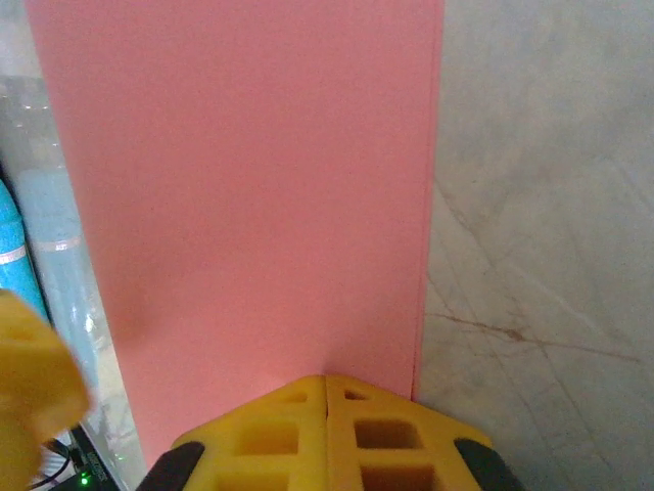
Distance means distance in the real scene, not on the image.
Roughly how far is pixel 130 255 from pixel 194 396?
0.059 meters

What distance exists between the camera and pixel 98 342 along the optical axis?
9.97 inches

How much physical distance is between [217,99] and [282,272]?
0.042 m

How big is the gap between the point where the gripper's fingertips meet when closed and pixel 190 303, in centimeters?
6.0

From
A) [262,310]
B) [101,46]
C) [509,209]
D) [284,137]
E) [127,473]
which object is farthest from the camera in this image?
[127,473]

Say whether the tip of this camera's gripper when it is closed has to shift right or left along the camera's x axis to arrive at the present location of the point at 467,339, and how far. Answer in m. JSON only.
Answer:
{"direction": "right", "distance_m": 0.021}

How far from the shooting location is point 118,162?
0.462 feet

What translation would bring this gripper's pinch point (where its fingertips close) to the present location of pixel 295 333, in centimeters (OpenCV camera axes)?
(-0.8, -1.5, 0.0)

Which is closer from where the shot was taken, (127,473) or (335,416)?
(335,416)

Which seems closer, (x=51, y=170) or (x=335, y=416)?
(x=335, y=416)

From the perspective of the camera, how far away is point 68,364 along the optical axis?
0.083 m

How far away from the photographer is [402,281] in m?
0.067

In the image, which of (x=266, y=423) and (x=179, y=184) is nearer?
(x=266, y=423)

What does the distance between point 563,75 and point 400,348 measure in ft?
0.156

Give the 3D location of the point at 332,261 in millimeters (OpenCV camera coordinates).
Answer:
(2, 3, 78)

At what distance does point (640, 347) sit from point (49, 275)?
37.0cm

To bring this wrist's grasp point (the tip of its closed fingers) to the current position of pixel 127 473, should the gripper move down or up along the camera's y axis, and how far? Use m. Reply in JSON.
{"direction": "down", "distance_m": 0.139}

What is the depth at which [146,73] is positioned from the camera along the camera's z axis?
0.110 metres

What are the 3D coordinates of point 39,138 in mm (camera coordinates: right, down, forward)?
(-156, -60, 219)

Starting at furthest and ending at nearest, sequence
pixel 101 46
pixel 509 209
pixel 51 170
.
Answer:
pixel 51 170, pixel 101 46, pixel 509 209

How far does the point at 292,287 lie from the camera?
0.292ft

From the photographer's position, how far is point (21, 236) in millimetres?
335

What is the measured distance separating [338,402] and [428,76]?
0.058 meters

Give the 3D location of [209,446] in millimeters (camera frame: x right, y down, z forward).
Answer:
(-18, 31, 62)

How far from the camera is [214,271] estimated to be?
11.3cm

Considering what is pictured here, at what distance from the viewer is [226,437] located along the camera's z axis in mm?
65

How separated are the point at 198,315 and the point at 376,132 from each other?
89 mm
